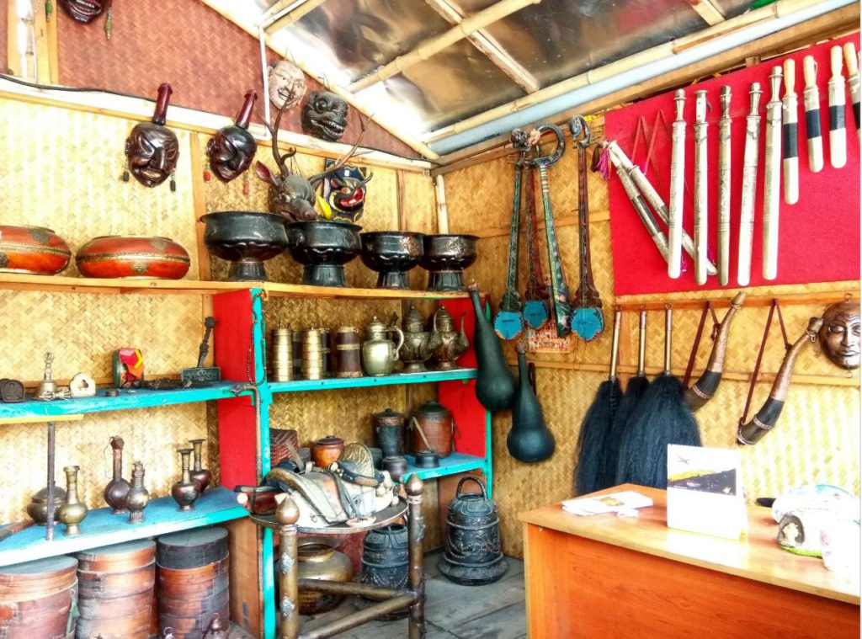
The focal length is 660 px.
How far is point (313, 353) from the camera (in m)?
3.316
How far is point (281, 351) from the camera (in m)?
3.219
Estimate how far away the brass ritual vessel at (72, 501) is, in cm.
260.2
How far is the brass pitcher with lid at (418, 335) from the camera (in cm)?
375.0
